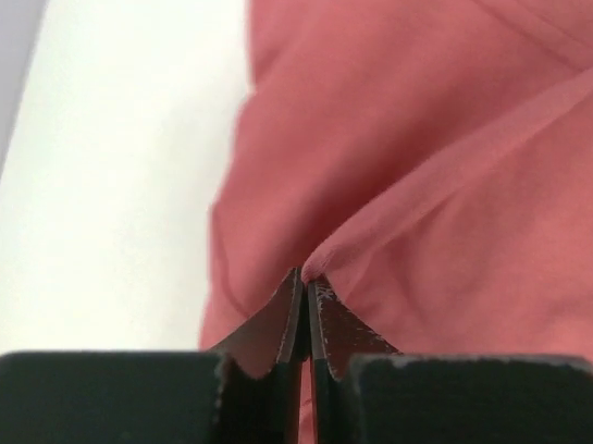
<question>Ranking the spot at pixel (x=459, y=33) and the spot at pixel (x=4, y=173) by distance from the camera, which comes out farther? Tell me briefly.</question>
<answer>Looks like the spot at pixel (x=4, y=173).</answer>
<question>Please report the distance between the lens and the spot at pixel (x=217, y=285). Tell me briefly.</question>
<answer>7.4 in.</answer>
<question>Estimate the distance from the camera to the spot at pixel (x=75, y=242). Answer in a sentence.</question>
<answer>Its depth is about 9.8 in.</answer>
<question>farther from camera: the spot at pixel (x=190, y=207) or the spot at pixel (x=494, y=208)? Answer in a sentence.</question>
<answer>That would be the spot at pixel (x=190, y=207).</answer>
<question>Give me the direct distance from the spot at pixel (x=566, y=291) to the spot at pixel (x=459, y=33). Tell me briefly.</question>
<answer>Looks like 3.7 in.</answer>
